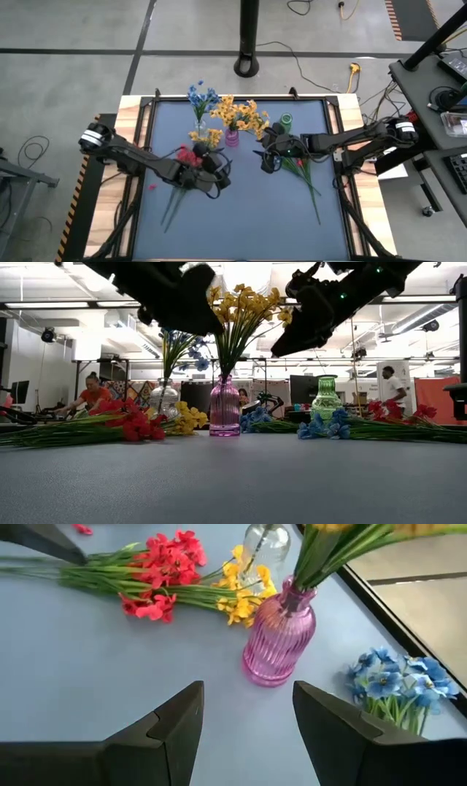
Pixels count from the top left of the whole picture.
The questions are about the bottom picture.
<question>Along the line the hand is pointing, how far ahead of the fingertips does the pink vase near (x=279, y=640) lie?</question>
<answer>Roughly 111 millimetres.</answer>
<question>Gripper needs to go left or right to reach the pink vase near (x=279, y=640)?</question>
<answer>Right.</answer>
